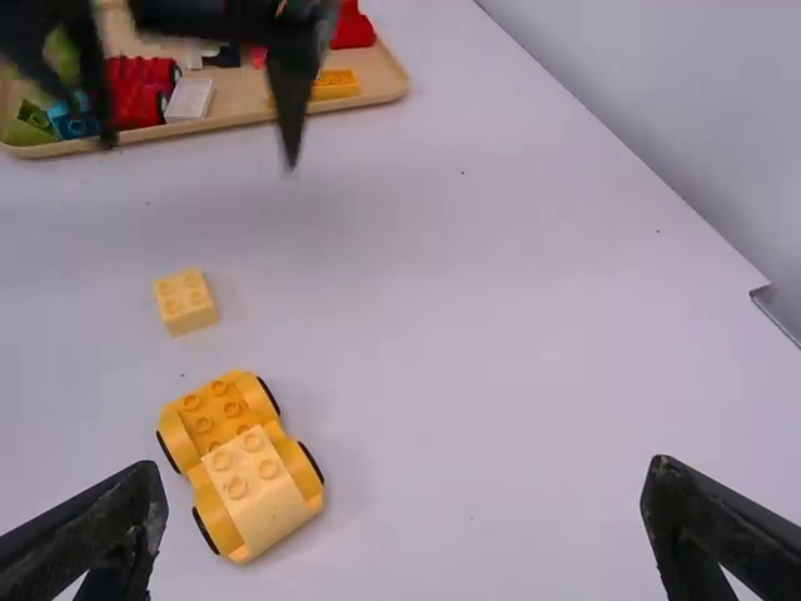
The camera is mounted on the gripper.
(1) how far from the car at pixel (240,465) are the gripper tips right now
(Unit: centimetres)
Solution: 16.4 centimetres.
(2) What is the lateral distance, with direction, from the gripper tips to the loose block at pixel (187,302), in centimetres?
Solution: 13.9 centimetres to the left.
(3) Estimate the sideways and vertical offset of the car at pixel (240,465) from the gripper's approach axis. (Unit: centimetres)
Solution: 7.8 centimetres to the left / 9.7 centimetres down.
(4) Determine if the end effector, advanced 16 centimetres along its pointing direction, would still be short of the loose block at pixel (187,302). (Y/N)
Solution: Y.
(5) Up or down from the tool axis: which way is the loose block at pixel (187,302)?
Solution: Down.
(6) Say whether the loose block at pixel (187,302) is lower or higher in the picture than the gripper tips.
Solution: Higher.
